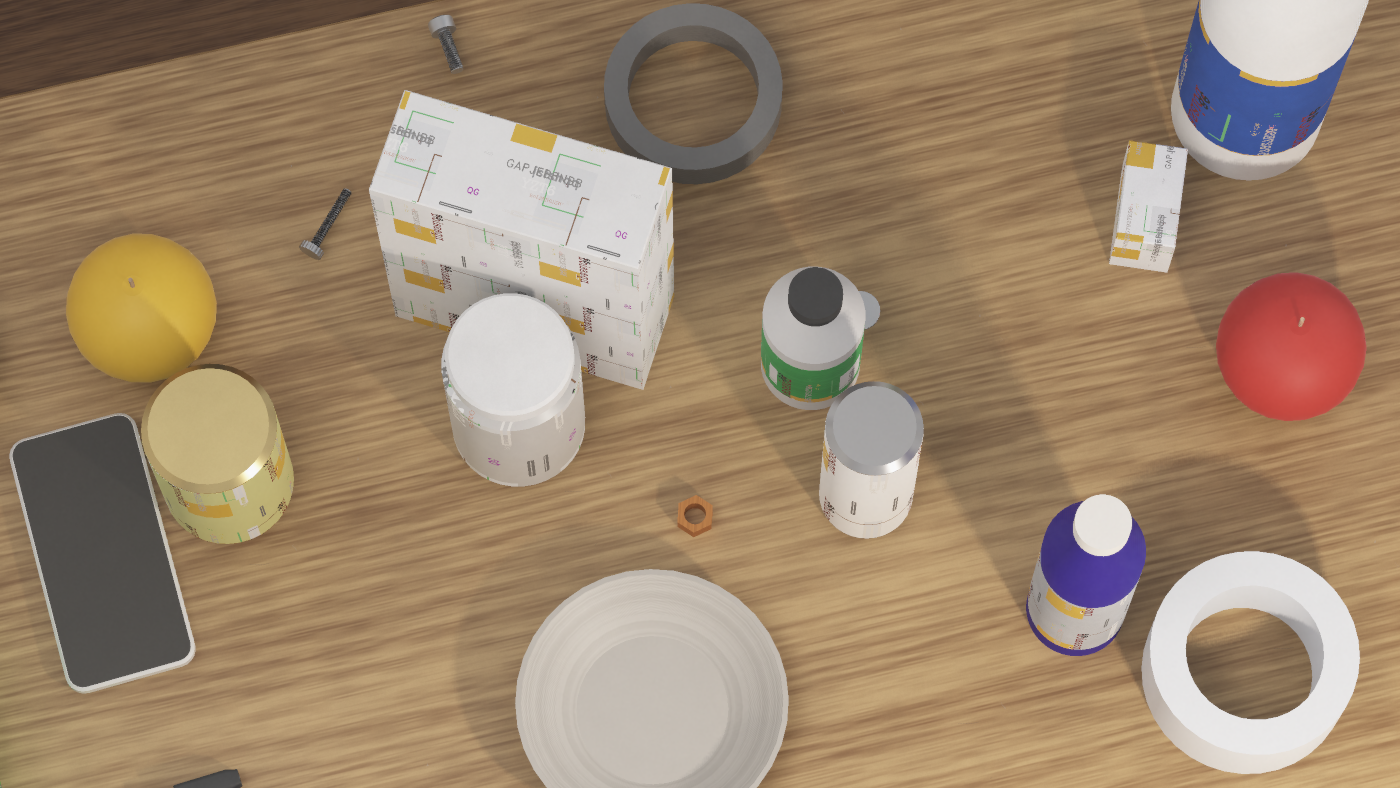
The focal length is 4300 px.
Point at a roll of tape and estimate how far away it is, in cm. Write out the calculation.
Pixel: (1276, 597)
Edges: (1200, 761), (1299, 563)
Size in the image = sqrt((1299 - 1200)^2 + (761 - 563)^2) = 221 px
True size: about 12.2 cm
Distance = focal length * true size / size in the image = 4300 * 12.2 / 221 = 237.4 cm
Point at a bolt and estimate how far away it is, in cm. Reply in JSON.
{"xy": [325, 227], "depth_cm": 247.9}
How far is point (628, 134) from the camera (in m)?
2.48
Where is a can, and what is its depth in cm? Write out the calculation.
Pixel: (218, 453)
Edges: (155, 474), (281, 432)
Size in the image = sqrt((281 - 155)^2 + (474 - 432)^2) = 133 px
True size: about 7.2 cm
Distance = focal length * true size / size in the image = 4300 * 7.2 / 133 = 232.8 cm
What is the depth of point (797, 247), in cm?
248.5
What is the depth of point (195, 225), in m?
2.49
